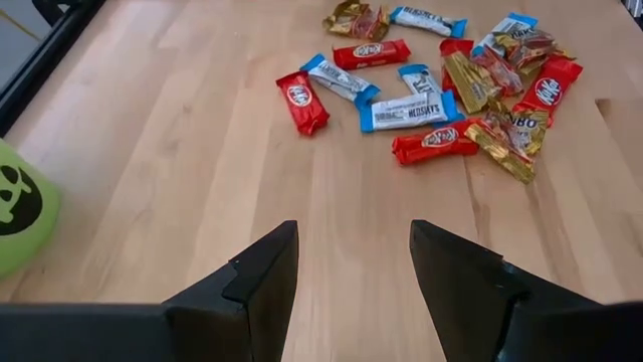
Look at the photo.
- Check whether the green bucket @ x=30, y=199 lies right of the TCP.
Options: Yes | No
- No
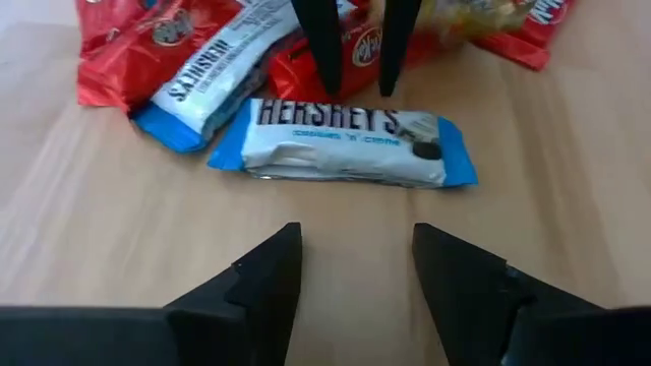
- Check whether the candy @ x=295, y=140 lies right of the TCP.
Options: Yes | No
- No
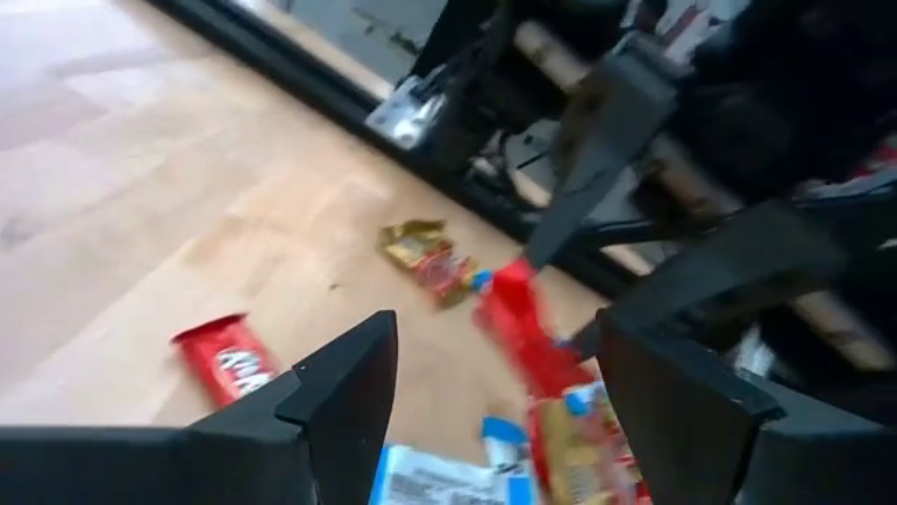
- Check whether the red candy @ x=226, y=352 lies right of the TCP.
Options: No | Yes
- No
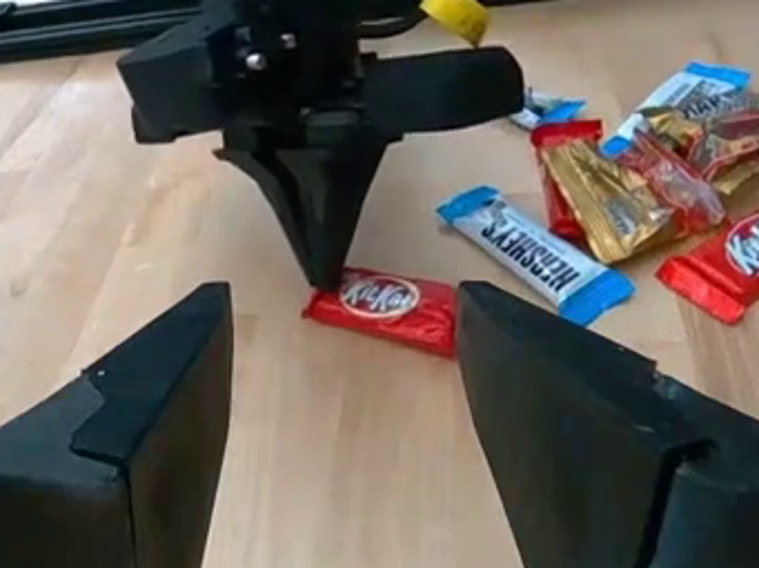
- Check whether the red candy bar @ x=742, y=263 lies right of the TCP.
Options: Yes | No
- Yes
